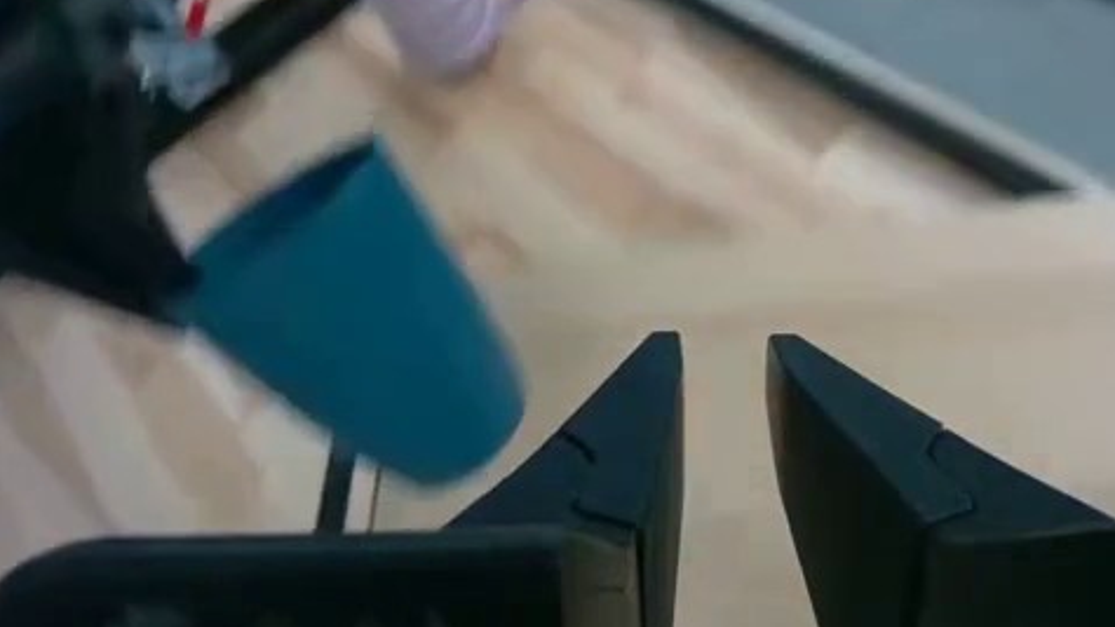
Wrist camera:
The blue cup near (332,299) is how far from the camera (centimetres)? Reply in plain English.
From the lens, the blue cup near (332,299) is about 21.0 centimetres away.
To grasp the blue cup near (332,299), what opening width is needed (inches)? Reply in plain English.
To fit around the blue cup near (332,299), the fingers should spread 2.5 inches.
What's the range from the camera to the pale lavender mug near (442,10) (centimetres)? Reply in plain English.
Seen from the camera, the pale lavender mug near (442,10) lies at a depth of 58.4 centimetres.
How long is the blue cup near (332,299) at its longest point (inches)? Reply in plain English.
The overall length of the blue cup near (332,299) works out to 4.2 inches.
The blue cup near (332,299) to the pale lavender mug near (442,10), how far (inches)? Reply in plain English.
Straight-line distance, the blue cup near (332,299) to the pale lavender mug near (442,10): 16.8 inches.
